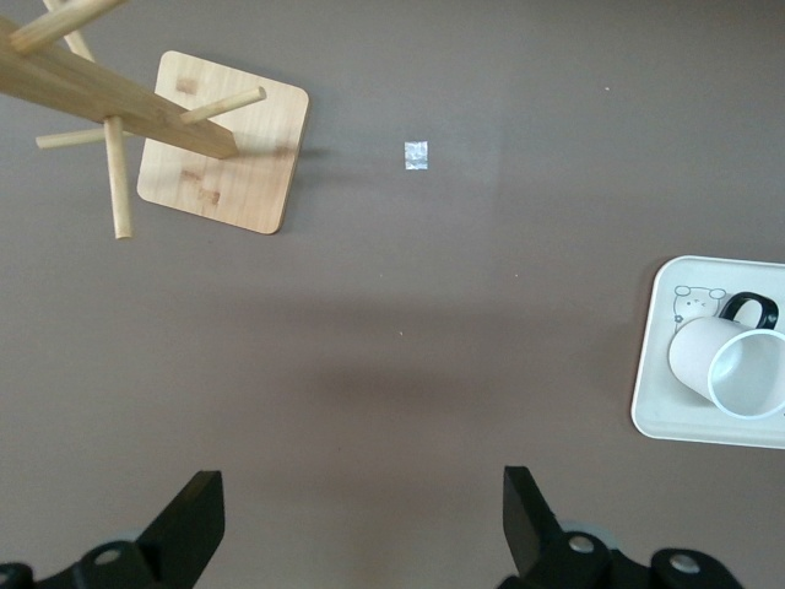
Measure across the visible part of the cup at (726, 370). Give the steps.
Physical size ≈ 12.4 cm
Opposite edges: (726, 303), (726, 414)
Size in pixels = 414 - 303 = 111 px
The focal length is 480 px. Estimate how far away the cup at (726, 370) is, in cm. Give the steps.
Distance from the camera = focal length * physical size / size in pixels = 480 * 12.4 / 111 = 53.6 cm
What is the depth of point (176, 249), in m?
0.540
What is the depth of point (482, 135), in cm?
51.5
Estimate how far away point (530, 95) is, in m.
0.507
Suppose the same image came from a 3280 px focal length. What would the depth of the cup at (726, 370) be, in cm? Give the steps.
Distance from the camera = focal length * physical size / size in pixels = 3280 * 12.4 / 111 = 366.4 cm
